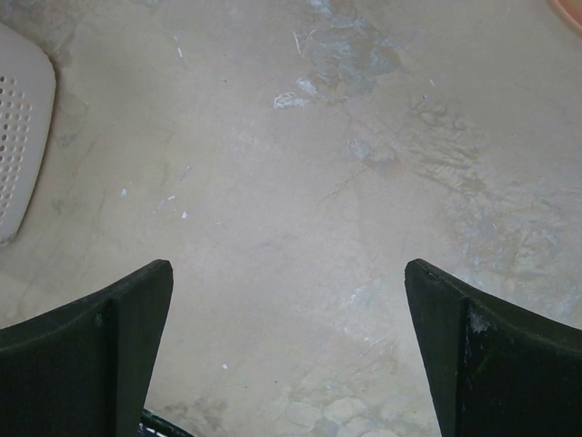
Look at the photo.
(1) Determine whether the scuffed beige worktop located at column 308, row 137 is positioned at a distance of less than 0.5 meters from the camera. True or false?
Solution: true
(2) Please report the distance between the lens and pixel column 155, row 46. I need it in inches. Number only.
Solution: 15.0
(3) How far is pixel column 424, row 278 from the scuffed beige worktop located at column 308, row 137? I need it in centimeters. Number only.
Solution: 25.4
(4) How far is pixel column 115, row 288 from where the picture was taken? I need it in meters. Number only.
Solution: 0.110
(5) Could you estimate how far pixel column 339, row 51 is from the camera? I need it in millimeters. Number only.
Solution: 347
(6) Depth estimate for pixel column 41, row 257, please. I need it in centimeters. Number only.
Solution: 44.3
